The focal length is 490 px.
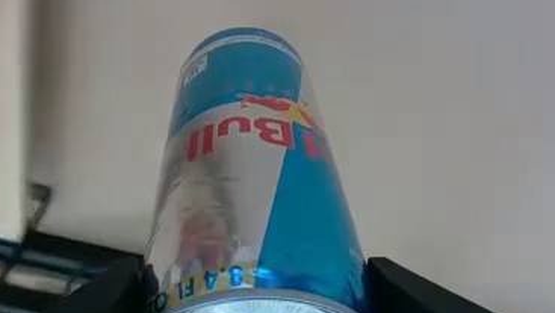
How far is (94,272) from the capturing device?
28.7 cm

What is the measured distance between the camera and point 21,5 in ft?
0.59

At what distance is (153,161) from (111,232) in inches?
2.41

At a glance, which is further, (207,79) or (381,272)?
(207,79)

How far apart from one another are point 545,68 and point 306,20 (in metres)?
0.12

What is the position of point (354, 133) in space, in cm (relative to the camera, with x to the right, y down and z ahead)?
(4.0, -1.1, 27.1)

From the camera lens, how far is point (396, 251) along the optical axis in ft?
1.01

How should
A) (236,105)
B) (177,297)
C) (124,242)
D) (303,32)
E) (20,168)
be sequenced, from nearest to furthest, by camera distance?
(177,297) → (236,105) → (20,168) → (303,32) → (124,242)

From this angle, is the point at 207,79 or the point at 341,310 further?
the point at 207,79

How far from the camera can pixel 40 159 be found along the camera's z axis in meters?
0.27

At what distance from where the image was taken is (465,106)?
265 mm

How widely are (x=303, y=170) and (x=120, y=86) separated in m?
0.18

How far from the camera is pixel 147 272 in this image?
0.302 feet

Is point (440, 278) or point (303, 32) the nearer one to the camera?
point (303, 32)

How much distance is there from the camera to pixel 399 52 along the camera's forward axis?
25.1 cm

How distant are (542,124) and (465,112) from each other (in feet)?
0.13

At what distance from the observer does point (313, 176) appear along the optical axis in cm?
10.5

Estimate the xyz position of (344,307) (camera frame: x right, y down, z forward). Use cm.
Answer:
(1.1, 2.5, 8.2)

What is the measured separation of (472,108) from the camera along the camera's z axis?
0.27 metres

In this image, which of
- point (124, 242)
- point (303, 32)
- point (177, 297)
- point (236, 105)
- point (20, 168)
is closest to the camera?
point (177, 297)

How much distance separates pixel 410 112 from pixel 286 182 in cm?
18.2

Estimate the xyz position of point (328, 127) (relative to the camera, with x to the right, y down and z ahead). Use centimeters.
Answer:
(2.6, -1.5, 26.8)

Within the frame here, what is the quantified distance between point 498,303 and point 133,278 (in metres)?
0.30
